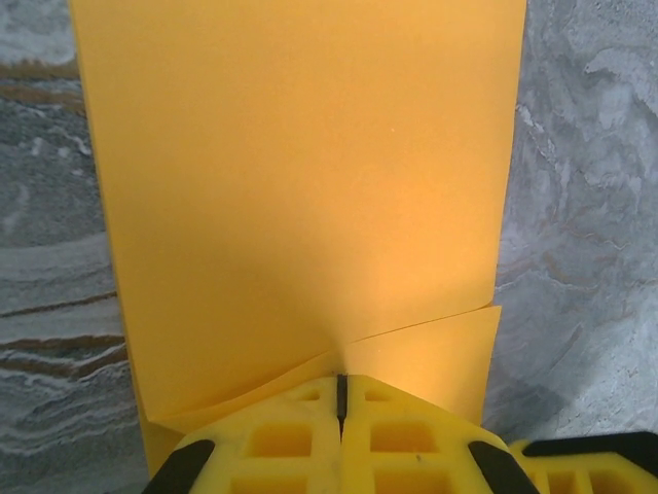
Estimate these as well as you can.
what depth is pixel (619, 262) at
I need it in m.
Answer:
0.17 metres.
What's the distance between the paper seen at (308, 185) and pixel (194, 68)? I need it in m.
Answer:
Roughly 0.03 metres in a straight line.
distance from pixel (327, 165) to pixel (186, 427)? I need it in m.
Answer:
My estimate is 0.06 metres.
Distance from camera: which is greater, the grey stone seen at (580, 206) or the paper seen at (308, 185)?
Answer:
That would be the grey stone.
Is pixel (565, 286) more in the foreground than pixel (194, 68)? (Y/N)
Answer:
N.
